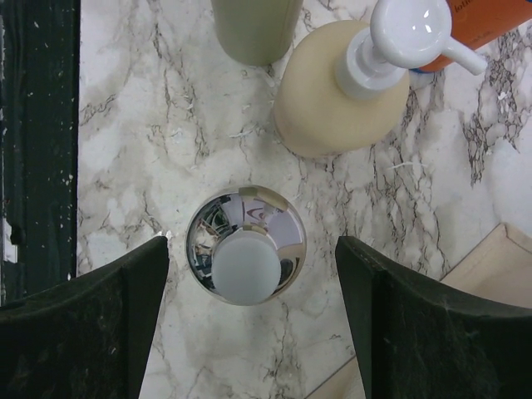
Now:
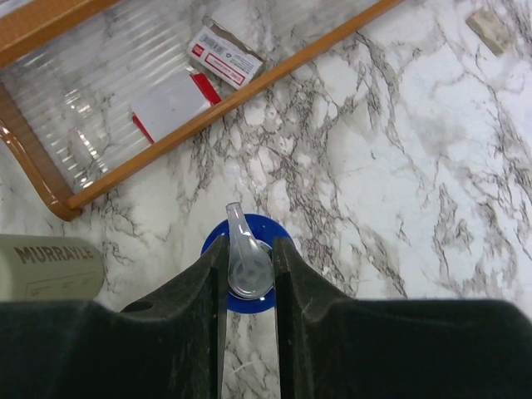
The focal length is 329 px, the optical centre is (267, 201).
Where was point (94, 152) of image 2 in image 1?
out of view
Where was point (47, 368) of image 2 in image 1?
on the gripper
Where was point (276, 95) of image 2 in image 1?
out of view
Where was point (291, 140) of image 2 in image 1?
out of view
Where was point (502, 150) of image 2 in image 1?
out of view
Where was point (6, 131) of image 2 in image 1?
out of view
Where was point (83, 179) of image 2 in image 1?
out of view
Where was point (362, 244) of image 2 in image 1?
out of view
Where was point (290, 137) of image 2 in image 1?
out of view
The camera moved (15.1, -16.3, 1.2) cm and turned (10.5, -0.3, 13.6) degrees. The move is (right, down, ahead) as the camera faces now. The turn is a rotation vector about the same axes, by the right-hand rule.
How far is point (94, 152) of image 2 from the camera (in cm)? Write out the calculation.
Match in image 1: out of view, so can't triangulate
Depth by eye ≈ 32.3 cm
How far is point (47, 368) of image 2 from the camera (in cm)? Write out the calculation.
Match in image 1: it moves with the camera, so can't triangulate
Depth by eye ≈ 3.0 cm
